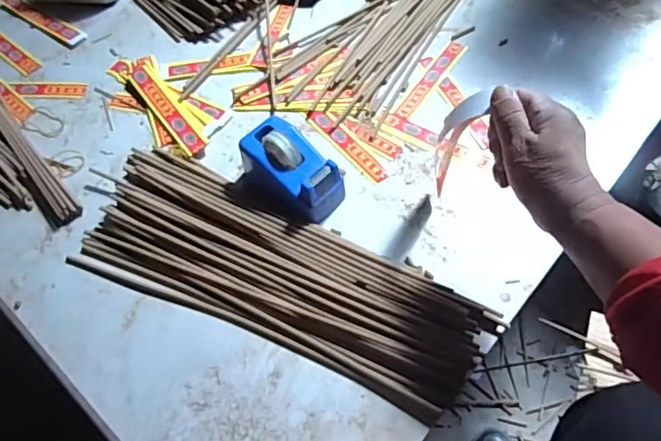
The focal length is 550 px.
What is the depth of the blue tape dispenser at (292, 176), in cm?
52.0
